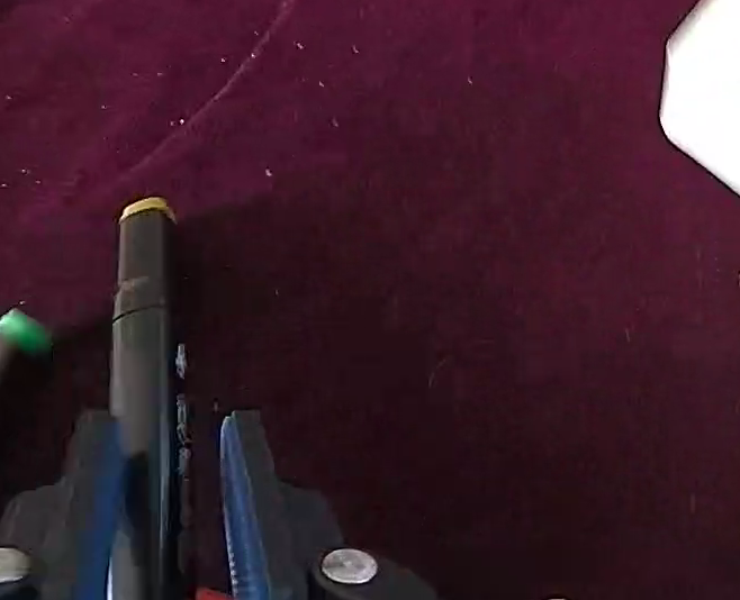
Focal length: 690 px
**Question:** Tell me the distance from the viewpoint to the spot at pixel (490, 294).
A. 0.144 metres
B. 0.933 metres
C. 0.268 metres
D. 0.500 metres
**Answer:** A

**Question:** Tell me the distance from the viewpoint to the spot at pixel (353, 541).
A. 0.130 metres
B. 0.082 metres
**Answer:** A

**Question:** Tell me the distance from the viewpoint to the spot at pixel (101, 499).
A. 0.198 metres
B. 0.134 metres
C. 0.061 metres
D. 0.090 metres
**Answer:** D

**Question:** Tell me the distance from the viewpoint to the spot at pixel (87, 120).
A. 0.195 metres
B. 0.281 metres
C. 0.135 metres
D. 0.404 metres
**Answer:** A

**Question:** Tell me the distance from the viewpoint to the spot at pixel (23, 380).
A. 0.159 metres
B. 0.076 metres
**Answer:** A

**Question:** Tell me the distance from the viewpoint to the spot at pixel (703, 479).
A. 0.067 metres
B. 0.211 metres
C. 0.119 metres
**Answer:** C

